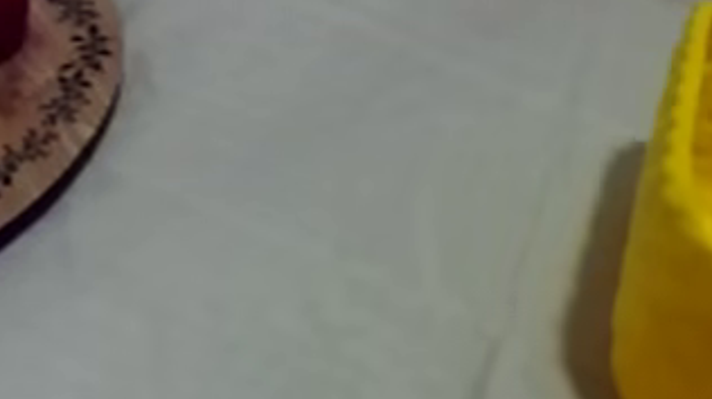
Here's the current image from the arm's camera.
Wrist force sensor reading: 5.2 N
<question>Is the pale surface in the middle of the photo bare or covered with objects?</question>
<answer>Bare in the middle</answer>
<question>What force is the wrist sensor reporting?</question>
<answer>The wrist sensor is reporting a force of 5.2 N.</answer>
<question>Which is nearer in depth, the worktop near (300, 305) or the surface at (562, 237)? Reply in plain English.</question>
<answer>The worktop near (300, 305) is closest.</answer>
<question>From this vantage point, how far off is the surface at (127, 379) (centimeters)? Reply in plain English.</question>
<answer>30.0 cm.</answer>
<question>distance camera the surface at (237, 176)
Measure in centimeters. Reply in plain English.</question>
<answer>I'd say 38.4 cm.</answer>
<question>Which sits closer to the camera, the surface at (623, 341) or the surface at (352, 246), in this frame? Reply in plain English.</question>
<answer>Closer: the surface at (623, 341)</answer>
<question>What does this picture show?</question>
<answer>It is a blurry view of a pale, faintly creased surface with part of a round wooden item with a dark leafy pattern at the upper left and part of a yellow container at the right.</answer>
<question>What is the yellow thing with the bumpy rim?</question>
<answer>It looks like a yellow basket or open container, only partly in view.</answer>
